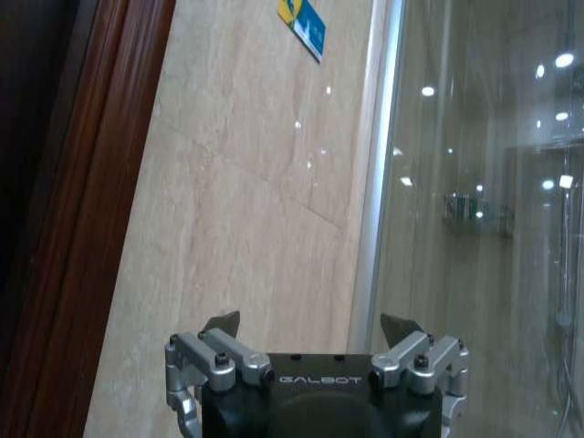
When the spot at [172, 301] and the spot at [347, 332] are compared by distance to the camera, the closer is the spot at [172, 301].
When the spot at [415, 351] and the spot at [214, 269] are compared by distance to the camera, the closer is the spot at [415, 351].
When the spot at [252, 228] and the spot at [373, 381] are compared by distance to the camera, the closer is the spot at [373, 381].
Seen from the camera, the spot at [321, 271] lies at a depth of 56 cm.
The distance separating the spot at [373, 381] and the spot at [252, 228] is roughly 33 cm.
